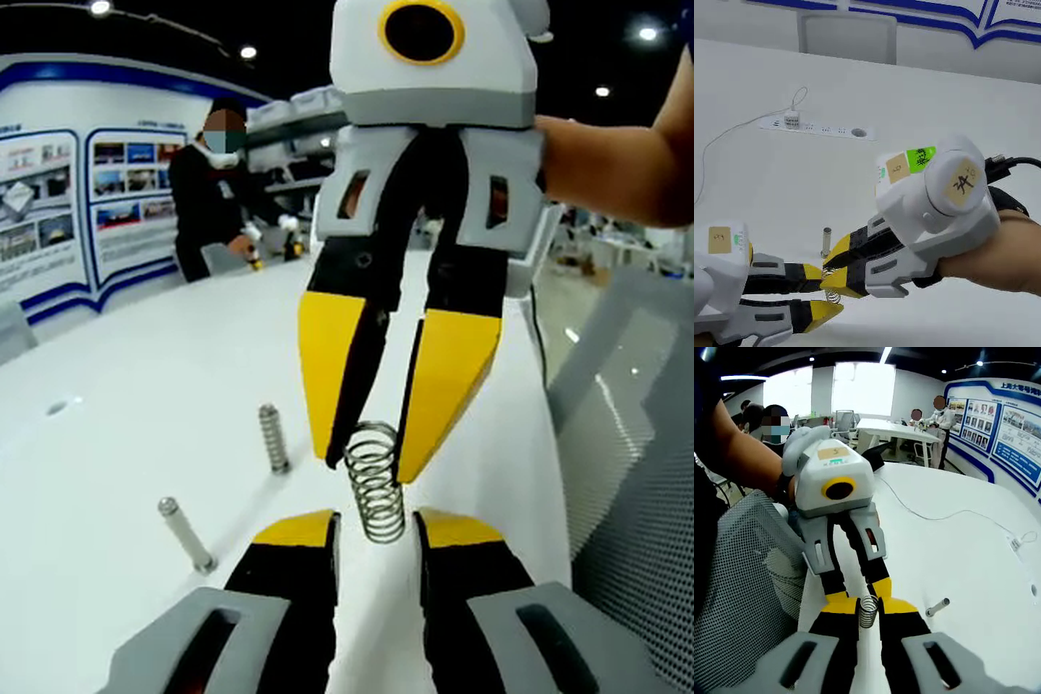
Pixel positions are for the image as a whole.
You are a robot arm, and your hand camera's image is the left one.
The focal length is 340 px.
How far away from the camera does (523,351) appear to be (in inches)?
17.25

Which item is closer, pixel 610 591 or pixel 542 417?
pixel 610 591

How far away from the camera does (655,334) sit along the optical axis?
0.20 metres

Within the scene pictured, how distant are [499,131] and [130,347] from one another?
0.69 metres

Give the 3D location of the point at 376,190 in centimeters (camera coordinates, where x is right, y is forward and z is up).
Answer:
(1.0, 10.8, 5.4)

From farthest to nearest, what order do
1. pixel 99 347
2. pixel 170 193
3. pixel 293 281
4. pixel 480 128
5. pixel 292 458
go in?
pixel 170 193 → pixel 293 281 → pixel 99 347 → pixel 292 458 → pixel 480 128

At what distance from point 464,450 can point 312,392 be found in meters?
0.21

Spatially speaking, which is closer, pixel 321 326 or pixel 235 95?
pixel 321 326

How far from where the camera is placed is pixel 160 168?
2.10 m

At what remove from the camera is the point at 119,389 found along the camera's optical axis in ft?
1.34

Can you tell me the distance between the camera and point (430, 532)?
8.4cm

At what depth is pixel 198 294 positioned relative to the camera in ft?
3.29

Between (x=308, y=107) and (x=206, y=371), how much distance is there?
248.9 cm

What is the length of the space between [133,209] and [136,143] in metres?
0.52

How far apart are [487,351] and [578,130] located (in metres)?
0.20

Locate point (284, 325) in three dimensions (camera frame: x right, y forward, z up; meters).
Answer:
(-0.117, 0.619, 0.040)

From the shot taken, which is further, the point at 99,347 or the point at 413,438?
the point at 99,347

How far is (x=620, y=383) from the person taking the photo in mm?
231

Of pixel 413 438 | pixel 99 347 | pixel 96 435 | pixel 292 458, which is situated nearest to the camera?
pixel 413 438

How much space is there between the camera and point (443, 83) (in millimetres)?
88

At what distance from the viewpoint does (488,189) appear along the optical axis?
95 mm

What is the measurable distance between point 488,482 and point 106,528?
30.0 cm

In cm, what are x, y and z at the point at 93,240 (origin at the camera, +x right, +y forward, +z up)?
(-172.5, 173.6, 71.9)
